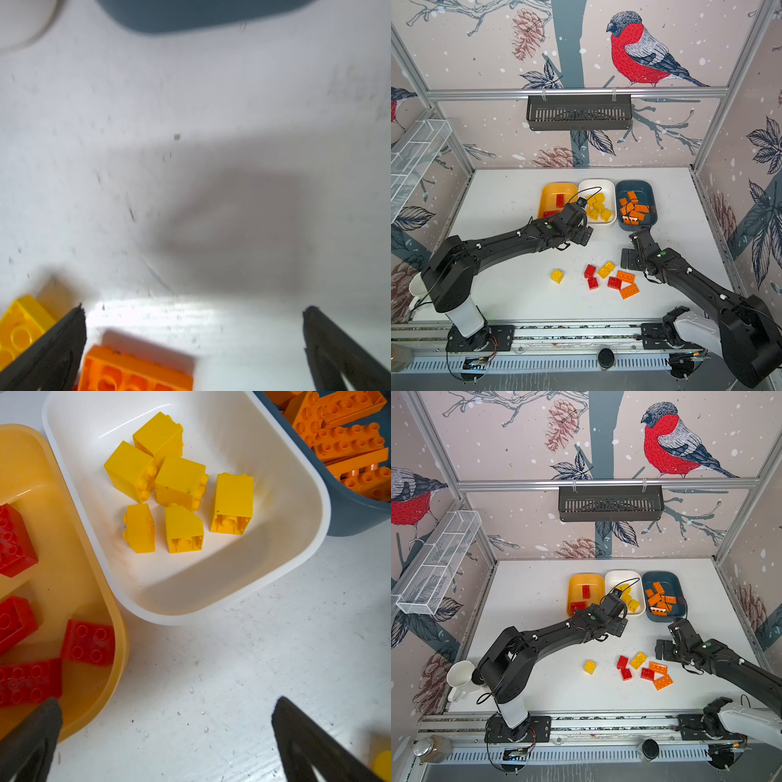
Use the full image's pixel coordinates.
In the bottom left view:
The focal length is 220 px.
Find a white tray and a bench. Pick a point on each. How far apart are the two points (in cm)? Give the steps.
White tray: at (276, 526), depth ≈ 20.0 cm
Bench: at (293, 644), depth ≈ 18.9 cm
Offset across the image ≈ 9.8 cm
Depth offset = 20.0 − 18.9 = 1.1 cm
Straight-line distance = √(offset across the image² + depth offset²) = √(9.8² + 1.1²) = 9.9 cm
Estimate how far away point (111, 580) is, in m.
0.147
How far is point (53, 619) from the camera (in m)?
0.209
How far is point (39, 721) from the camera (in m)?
0.081
